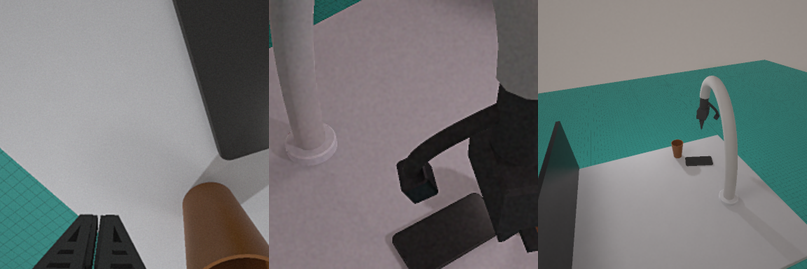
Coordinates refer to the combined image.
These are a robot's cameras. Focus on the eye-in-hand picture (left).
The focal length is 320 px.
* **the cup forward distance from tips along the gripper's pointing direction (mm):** 88
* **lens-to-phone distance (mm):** 241
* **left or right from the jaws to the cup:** right
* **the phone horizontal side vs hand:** right
